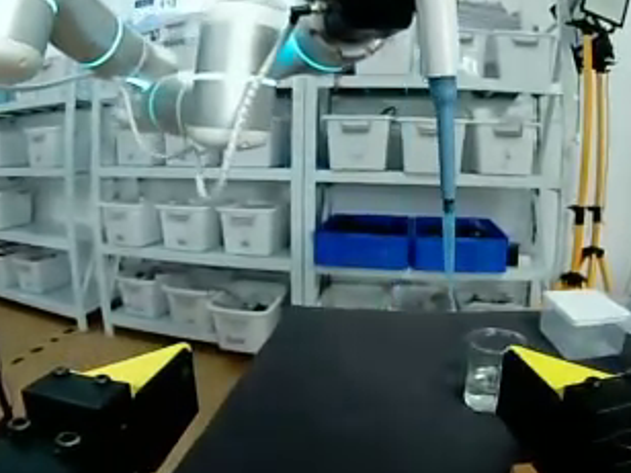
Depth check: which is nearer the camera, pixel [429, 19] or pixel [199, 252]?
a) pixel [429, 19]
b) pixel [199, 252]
a)
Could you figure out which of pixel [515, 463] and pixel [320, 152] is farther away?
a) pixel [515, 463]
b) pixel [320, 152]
b)
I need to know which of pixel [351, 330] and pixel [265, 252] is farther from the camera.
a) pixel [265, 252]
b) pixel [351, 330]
a)
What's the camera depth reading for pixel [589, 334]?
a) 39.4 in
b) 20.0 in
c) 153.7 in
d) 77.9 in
b)
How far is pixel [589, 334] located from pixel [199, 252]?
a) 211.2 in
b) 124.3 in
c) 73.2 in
c)
